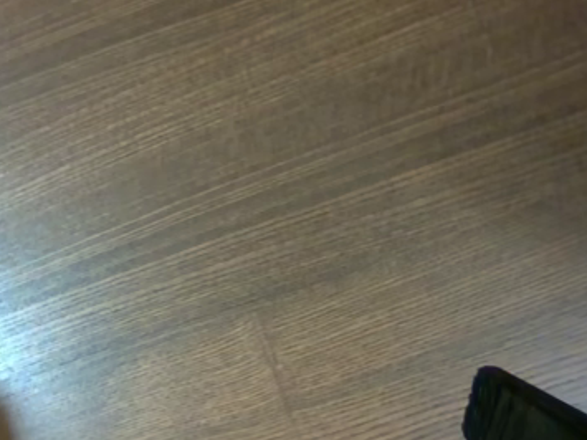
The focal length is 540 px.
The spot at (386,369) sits 292 mm from the camera.
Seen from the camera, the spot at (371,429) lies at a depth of 292 mm.
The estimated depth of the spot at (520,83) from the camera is 296 mm.
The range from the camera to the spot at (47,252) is 295 mm.
